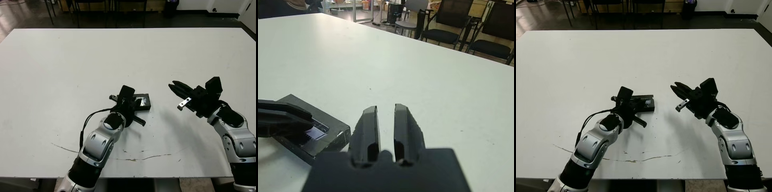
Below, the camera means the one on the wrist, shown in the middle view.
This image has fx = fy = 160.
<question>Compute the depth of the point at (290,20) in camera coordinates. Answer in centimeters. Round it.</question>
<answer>73 cm</answer>
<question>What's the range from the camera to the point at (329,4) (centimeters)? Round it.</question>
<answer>374 cm</answer>
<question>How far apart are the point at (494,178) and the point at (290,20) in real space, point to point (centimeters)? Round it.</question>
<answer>88 cm</answer>
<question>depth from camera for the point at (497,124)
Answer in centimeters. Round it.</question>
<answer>26 cm</answer>
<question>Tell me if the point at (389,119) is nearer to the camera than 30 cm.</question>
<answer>Yes</answer>
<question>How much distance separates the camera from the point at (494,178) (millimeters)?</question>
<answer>173 mm</answer>
